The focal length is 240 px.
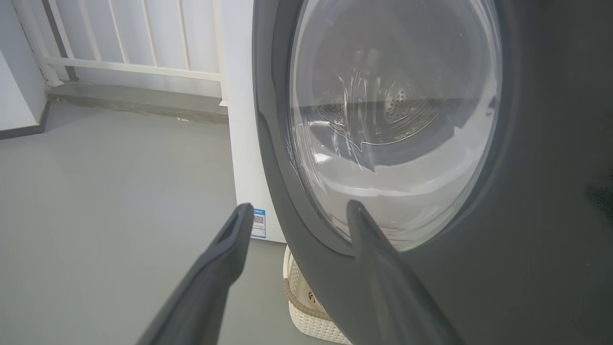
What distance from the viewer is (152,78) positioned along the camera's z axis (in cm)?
130.2

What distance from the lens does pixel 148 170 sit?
2.940 ft

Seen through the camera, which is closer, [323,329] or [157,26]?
[323,329]

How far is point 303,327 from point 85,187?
845mm

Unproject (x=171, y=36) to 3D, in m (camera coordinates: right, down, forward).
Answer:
(-0.623, -0.623, 1.095)

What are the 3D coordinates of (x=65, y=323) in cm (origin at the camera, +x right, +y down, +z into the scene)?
(-46.8, 30.4, 44.1)

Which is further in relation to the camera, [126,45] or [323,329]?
[126,45]

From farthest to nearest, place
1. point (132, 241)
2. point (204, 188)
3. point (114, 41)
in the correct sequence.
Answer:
point (114, 41) → point (204, 188) → point (132, 241)

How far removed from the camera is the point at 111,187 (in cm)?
79.1

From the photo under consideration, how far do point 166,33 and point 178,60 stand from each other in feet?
0.400

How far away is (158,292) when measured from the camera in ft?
1.691

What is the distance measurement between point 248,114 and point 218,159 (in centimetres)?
60.8

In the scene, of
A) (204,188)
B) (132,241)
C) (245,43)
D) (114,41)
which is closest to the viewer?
(245,43)

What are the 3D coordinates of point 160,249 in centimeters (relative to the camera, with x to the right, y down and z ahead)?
(-37.1, 21.0, 60.7)

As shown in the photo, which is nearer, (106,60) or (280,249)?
(280,249)

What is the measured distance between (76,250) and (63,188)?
0.324m

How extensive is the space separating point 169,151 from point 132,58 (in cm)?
57.0

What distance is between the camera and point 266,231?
62.1cm

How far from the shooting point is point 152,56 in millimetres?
1154

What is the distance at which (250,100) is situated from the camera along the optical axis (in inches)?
17.31

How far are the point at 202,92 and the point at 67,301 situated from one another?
3.631 ft

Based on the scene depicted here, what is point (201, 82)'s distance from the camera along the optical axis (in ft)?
4.236

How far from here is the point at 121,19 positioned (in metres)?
1.065
